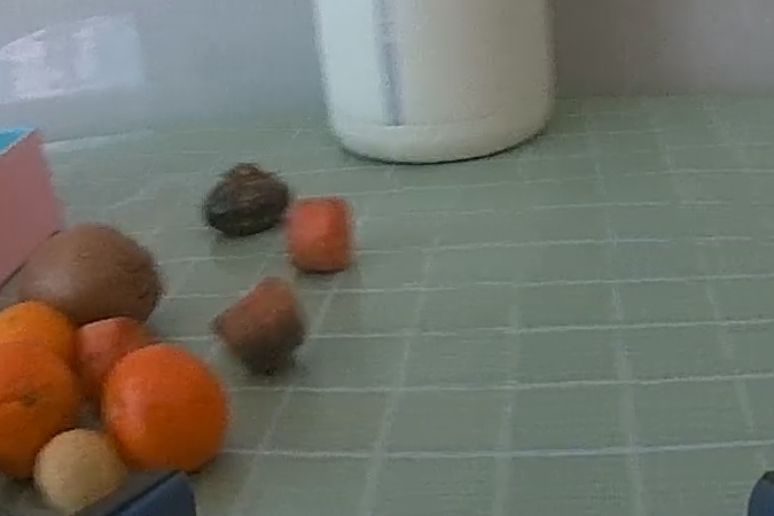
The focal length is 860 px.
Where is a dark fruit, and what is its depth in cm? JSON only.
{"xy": [249, 197], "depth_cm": 39.1}
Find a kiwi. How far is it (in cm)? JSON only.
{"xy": [90, 270], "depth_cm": 29.5}
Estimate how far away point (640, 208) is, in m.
0.39
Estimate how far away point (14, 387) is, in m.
0.23
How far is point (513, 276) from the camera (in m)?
0.34
